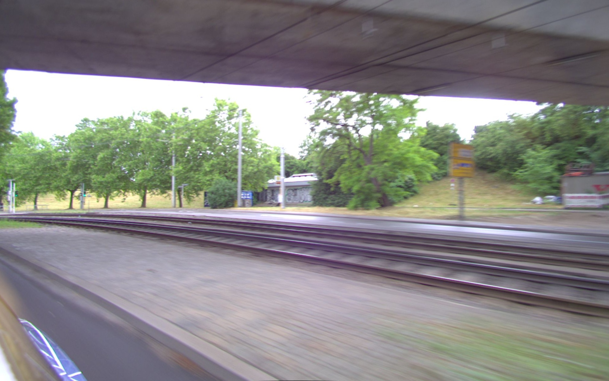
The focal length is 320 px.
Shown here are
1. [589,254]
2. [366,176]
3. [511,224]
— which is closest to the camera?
[589,254]

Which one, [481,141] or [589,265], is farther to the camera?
[481,141]

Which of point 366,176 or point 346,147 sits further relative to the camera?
point 346,147

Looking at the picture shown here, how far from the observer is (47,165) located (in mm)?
56930

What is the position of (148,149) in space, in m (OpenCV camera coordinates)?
(-21.83, -5.67, 45.73)

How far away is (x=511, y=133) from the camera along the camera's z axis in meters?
40.8

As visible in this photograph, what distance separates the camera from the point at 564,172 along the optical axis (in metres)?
34.5

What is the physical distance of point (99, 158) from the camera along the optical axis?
47915 mm

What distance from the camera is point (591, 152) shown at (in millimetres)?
30627

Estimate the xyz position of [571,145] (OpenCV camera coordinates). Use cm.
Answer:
(2922, -455, 3407)

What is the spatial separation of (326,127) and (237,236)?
23.9m

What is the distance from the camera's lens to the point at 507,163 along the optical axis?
1543 inches

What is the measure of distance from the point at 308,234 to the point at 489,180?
38.3 metres

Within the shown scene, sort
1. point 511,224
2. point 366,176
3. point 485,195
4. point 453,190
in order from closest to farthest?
point 511,224, point 366,176, point 485,195, point 453,190

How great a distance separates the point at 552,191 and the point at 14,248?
3884 cm

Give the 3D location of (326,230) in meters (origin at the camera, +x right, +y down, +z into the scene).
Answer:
(1.10, 1.66, 13.22)

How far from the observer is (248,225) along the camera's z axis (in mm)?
16682

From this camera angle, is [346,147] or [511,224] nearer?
[511,224]

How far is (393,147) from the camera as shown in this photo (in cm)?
3138

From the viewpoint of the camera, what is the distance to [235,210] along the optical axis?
108 feet

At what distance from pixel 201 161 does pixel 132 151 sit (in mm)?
16527

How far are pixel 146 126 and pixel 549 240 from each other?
51364mm

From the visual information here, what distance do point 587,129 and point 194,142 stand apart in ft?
153
